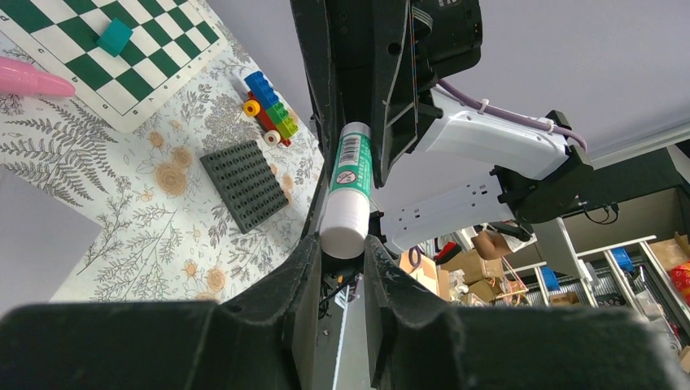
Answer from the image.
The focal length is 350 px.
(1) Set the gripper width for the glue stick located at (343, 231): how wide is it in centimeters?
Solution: roughly 1.8 cm
